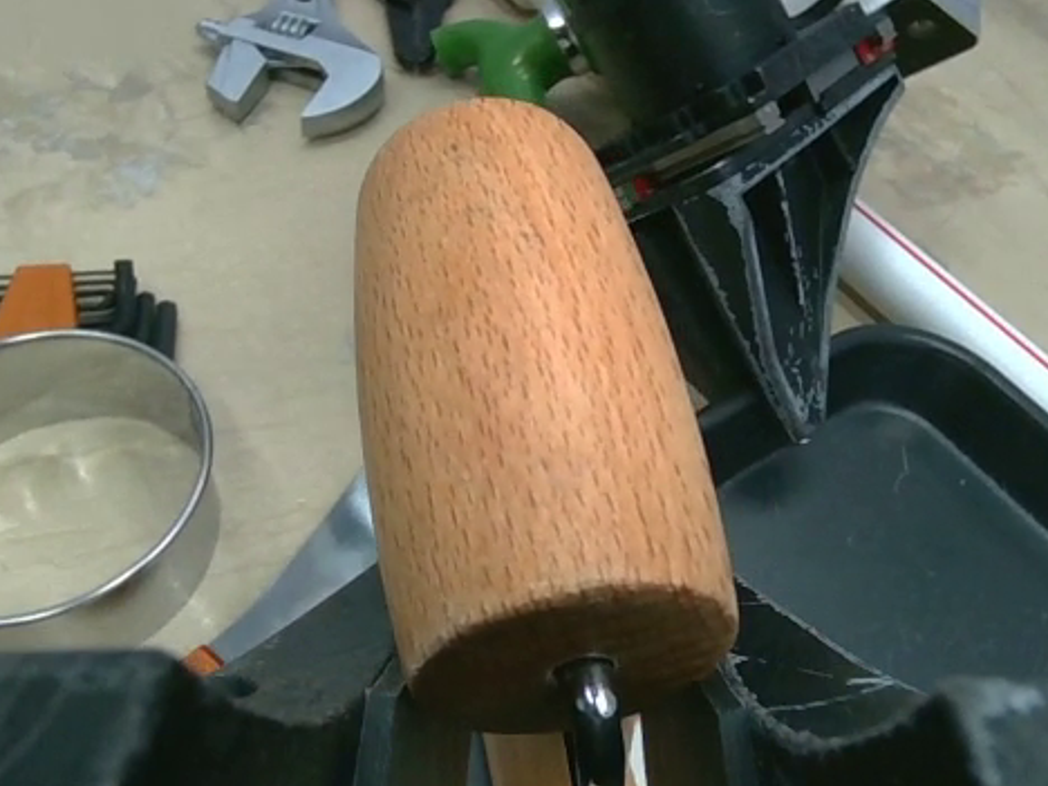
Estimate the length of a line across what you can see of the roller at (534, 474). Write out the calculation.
Actual span ≈ 2.9 cm
Edges: (373, 506), (699, 443)
Span in pixels = √((699 − 373)² + (506 − 443)²) = 332 px
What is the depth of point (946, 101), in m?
0.451
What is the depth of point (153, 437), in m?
0.273
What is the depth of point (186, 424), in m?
0.263
